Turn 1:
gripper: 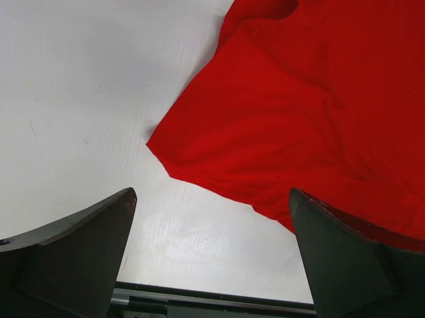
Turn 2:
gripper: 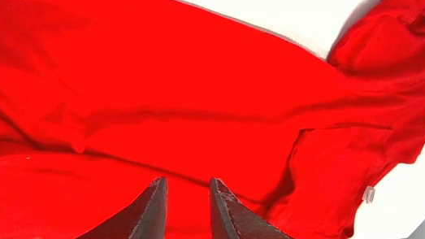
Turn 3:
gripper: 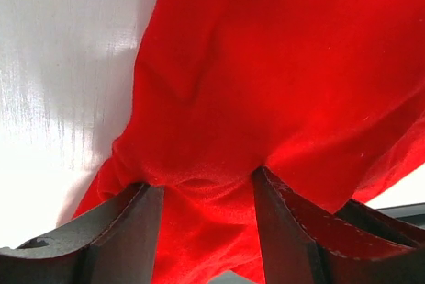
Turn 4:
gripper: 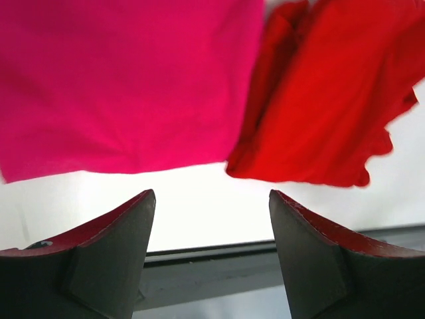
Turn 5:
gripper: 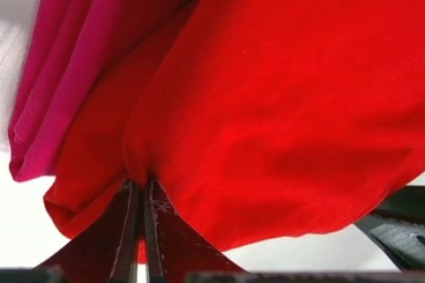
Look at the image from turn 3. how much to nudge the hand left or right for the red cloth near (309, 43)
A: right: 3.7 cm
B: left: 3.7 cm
A
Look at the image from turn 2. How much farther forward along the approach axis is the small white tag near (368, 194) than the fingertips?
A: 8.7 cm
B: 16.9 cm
B
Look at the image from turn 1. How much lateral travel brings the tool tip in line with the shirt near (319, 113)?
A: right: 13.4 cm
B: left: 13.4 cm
A
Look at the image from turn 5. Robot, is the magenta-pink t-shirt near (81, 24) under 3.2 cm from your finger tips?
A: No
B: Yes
A
